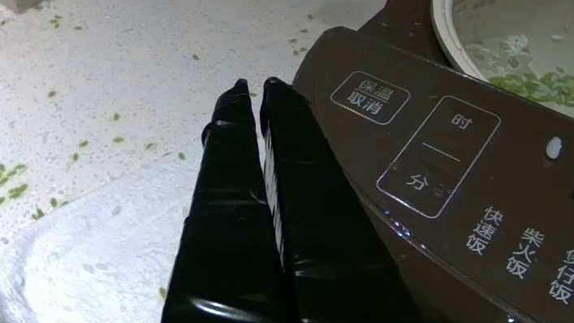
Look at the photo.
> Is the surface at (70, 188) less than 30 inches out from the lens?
yes
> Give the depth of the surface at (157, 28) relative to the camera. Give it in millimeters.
That's 446 millimeters.
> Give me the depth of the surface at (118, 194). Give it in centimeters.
33.4 centimeters.
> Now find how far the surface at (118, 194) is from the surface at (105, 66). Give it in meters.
I'd say 0.133 meters.
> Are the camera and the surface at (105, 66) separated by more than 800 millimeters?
no
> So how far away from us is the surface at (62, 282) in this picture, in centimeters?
Estimated at 29.3 centimeters.
